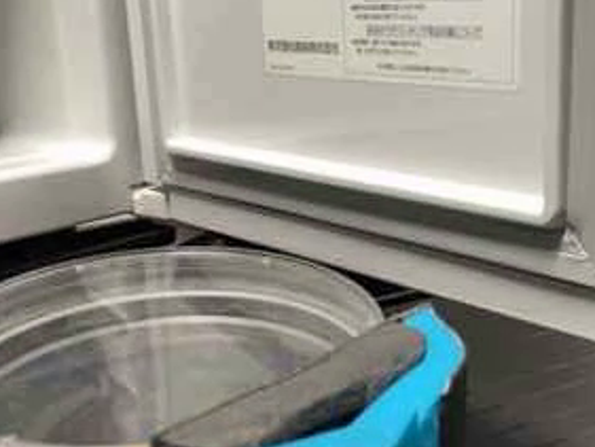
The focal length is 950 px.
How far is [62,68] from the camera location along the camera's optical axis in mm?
591

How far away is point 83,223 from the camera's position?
1.970 ft

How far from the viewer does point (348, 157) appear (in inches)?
17.01

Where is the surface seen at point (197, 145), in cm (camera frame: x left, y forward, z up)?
(5.4, 53.4, 4.3)

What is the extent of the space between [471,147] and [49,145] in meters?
0.34

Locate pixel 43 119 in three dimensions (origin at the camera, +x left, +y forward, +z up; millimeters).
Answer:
(158, 628, 65)

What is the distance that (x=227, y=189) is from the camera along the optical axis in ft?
1.72

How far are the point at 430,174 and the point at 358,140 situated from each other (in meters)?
0.05

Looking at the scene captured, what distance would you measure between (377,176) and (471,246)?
5.7cm

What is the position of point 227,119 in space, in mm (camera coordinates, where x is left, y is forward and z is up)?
(36, 511, 54)

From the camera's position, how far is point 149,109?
0.57 meters

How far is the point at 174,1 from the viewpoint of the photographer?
1.699 feet

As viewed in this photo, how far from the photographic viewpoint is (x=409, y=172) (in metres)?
0.40

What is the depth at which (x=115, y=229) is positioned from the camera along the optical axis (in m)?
0.63

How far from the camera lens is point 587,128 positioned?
1.048 feet
